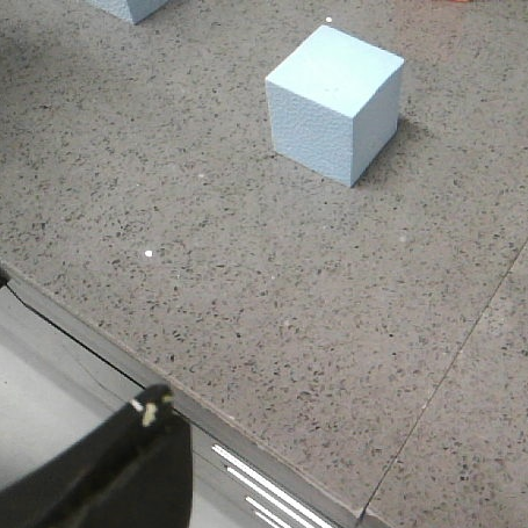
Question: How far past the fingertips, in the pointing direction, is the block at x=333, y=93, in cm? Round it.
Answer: The block at x=333, y=93 is 24 centimeters ahead.

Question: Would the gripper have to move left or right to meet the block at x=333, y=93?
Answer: Left, that's it.

